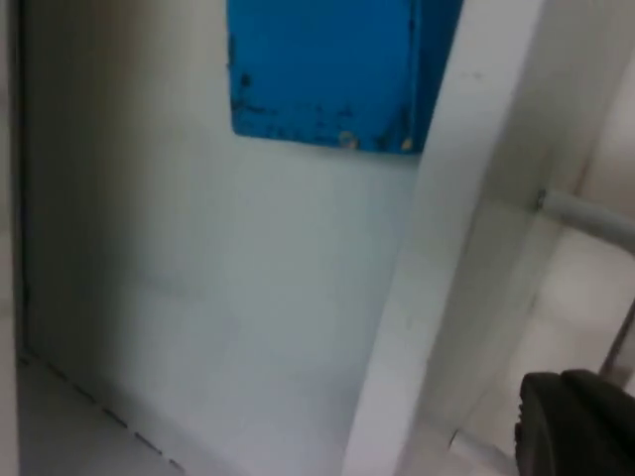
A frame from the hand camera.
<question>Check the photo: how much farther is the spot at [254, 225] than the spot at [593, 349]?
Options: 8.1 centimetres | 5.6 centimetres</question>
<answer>5.6 centimetres</answer>
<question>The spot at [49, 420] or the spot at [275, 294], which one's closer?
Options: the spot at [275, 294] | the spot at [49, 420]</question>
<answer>the spot at [275, 294]</answer>
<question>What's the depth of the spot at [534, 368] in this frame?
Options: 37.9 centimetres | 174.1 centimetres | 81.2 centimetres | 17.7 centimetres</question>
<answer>17.7 centimetres</answer>
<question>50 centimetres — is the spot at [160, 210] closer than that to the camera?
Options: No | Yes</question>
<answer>Yes</answer>
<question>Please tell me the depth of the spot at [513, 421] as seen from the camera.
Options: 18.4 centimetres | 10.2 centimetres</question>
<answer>18.4 centimetres</answer>
